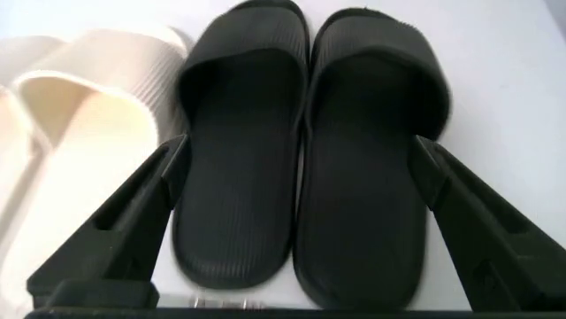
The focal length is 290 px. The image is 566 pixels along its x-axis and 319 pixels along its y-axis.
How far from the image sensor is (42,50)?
0.358 metres
